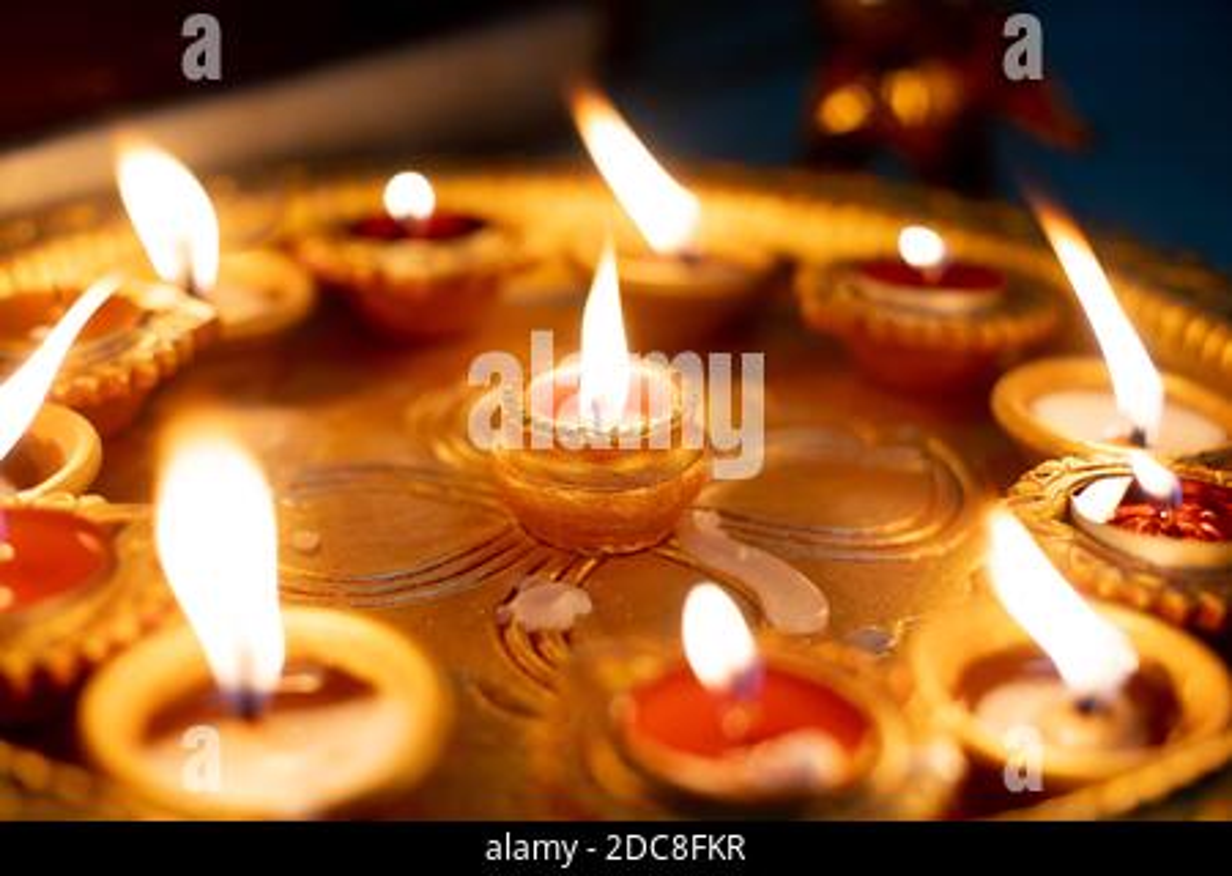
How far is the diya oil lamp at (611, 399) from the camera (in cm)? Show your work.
Opposite edges: (615, 252), (492, 472)
True size ≈ 4.8 cm
Apparent size = sqrt((615 - 492)^2 + (472 - 252)^2) = 252 px
Focal length ≈ 2460 px
Depth = focal length * true size / apparent size = 2460 * 4.8 / 252 = 46.9 cm
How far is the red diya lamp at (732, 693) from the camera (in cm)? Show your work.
Opposite edges: (680, 613), (870, 772)
True size ≈ 3.9 cm
Apparent size = sqrt((870 - 680)^2 + (772 - 613)^2) = 248 px
Depth = focal length * true size / apparent size = 2460 * 3.9 / 248 = 38.7 cm
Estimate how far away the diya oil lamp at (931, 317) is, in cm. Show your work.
Opposite edges: (798, 305), (1067, 312)
True size ≈ 5.8 cm
Apparent size = sqrt((1067 - 798)^2 + (312 - 305)^2) = 269 px
Depth = focal length * true size / apparent size = 2460 * 5.8 / 269 = 53.0 cm
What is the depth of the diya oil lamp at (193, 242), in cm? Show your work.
Opposite edges: (117, 150), (295, 327)
True size ≈ 5.6 cm
Apparent size = sqrt((295 - 117)^2 + (327 - 150)^2) = 251 px
Depth = focal length * true size / apparent size = 2460 * 5.6 / 251 = 54.9 cm
